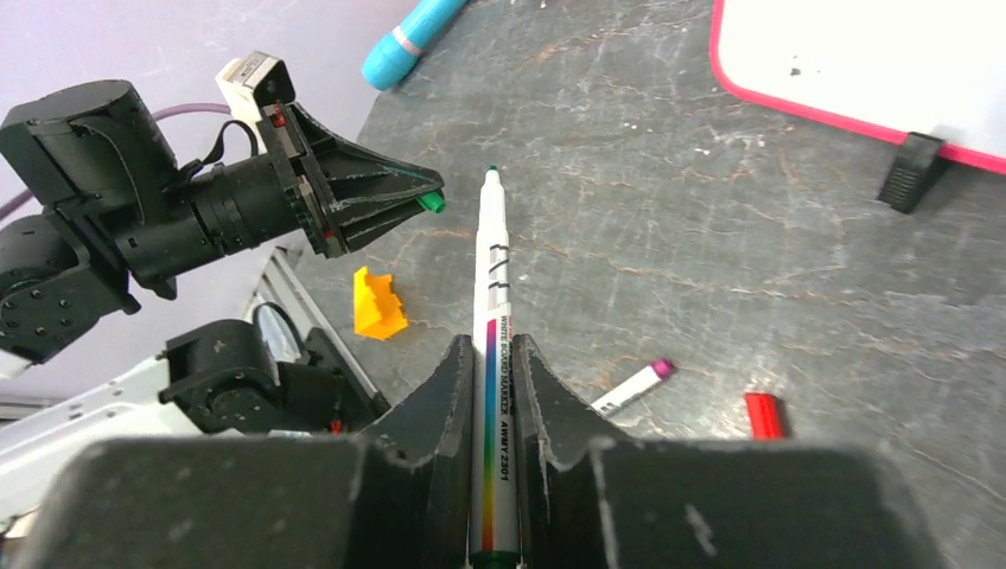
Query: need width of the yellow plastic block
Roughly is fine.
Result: Approx. 4 cm.
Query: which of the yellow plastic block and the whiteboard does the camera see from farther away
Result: The yellow plastic block.
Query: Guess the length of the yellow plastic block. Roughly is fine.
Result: Approx. 6 cm.
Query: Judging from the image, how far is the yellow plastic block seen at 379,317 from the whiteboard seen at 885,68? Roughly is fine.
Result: Approx. 38 cm.
